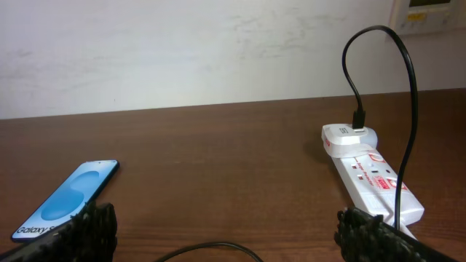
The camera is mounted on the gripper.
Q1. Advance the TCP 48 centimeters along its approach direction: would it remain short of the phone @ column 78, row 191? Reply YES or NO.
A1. NO

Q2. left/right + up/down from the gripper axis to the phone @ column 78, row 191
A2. Left by 238 millimeters, then down by 166 millimeters

